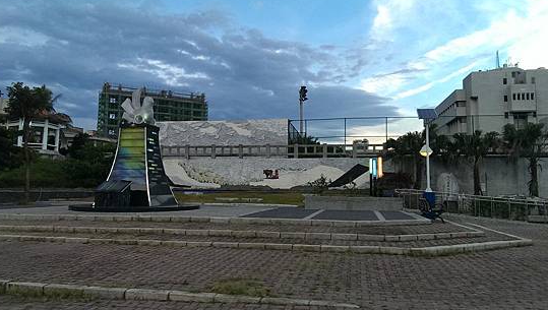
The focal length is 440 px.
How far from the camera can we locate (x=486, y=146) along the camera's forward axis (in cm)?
3457

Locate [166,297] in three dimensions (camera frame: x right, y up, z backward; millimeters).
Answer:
(-1456, -1923, -5896)

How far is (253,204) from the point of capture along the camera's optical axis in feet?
78.0

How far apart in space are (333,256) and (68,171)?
33.0 metres

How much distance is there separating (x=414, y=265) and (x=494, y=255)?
9.14 feet

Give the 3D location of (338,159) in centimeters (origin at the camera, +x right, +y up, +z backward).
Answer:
(540, -35, -3682)

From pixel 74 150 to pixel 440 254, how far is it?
45.0 meters

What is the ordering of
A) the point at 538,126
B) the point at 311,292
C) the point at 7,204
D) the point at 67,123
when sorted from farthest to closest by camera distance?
the point at 67,123 > the point at 538,126 > the point at 7,204 > the point at 311,292

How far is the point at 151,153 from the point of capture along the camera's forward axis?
20505 mm

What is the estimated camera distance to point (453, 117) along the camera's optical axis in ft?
147

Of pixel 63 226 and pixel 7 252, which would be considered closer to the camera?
pixel 7 252

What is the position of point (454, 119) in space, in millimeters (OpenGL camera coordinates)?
(19290, 3789, -46551)

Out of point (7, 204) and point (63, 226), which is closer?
point (63, 226)

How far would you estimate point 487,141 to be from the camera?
114 feet

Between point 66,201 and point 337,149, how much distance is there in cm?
2150

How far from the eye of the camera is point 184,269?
7673 mm

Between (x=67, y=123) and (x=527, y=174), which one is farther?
(x=67, y=123)

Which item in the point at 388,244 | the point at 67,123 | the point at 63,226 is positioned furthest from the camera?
the point at 67,123

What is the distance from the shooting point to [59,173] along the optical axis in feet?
122

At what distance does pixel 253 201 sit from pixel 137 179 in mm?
7954

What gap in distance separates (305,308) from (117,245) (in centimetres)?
660

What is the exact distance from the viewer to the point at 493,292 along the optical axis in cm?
634

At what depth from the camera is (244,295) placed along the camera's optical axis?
589cm
